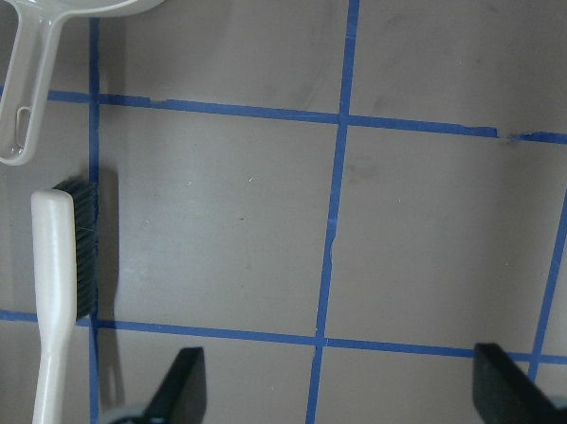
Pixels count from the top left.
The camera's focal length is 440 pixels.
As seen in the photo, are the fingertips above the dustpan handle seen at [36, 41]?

No.

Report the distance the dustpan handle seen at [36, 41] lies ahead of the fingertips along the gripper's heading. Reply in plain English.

20.2 cm or so.

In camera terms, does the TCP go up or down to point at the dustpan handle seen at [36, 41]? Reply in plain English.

Needs to go up.

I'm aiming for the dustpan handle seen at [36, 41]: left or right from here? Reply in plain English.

Going by the photo, left.

